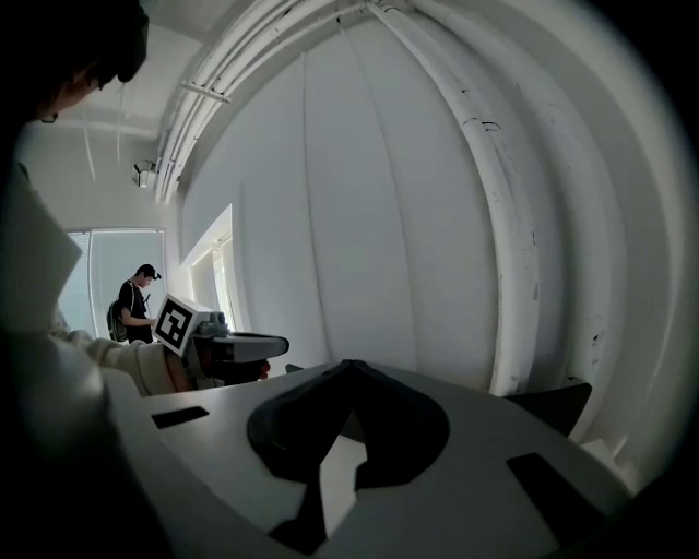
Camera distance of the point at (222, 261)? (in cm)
The point at (222, 261) sits about 129.2 cm away.
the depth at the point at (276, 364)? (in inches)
The depth is 28.7 in.
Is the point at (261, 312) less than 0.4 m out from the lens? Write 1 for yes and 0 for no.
0
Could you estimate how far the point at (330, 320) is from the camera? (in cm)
Maybe 55.0 cm.
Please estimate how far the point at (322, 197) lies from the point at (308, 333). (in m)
About 0.500 m apart.
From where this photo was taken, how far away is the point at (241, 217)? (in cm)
About 77.2 cm.
